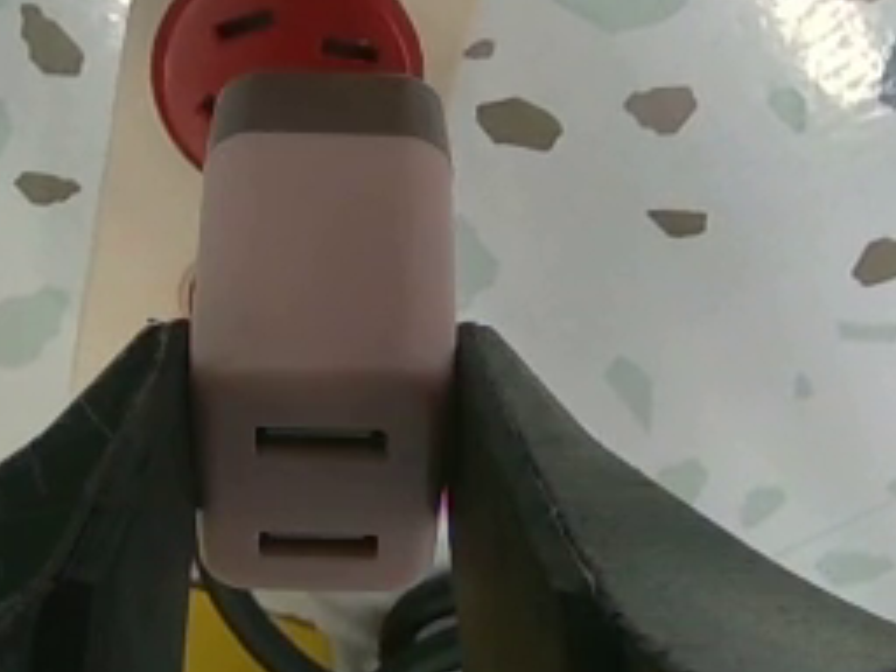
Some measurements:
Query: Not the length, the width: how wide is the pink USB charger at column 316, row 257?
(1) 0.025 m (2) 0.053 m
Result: 1
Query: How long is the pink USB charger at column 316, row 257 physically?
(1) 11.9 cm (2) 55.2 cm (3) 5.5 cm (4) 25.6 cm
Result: 3
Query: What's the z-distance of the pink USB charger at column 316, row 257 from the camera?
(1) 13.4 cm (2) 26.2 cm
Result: 1
